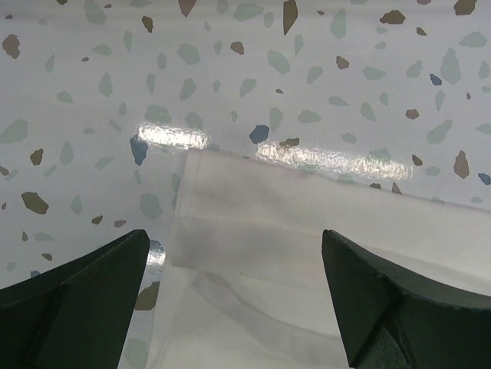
1. Work out how far left or right the white cloth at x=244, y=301 is from the claw.
4 millimeters to the right.
